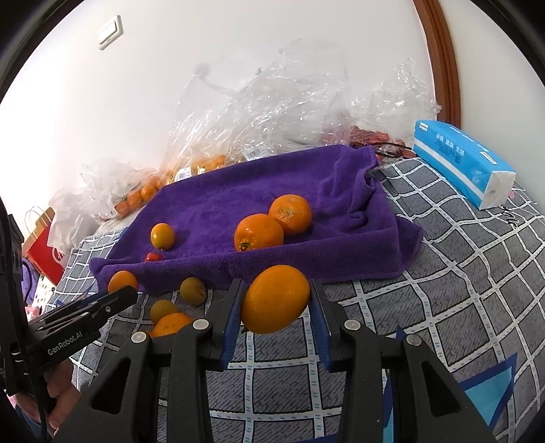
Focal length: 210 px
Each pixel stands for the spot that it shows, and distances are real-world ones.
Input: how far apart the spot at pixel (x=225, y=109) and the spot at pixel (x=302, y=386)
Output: 43.9 cm
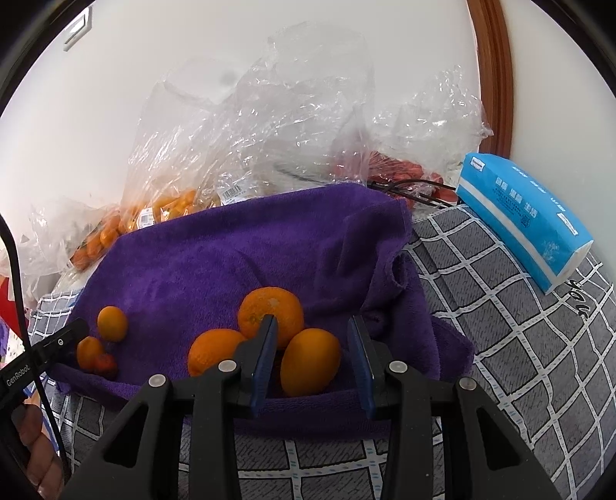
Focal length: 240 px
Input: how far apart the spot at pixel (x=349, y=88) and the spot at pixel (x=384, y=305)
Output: 18.7 cm
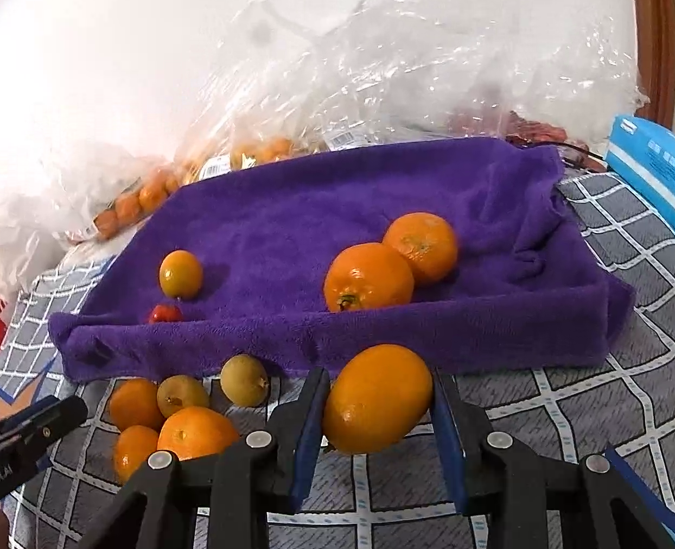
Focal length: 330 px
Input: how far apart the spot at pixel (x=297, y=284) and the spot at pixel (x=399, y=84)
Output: 21.0 cm
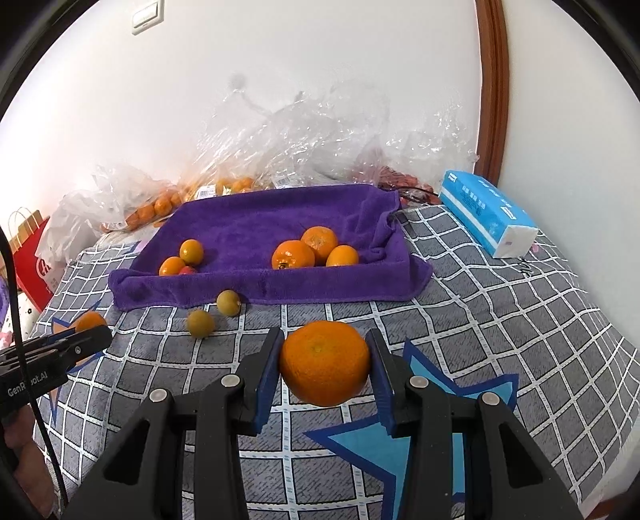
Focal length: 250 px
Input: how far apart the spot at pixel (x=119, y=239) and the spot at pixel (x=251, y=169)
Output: 31.2 cm
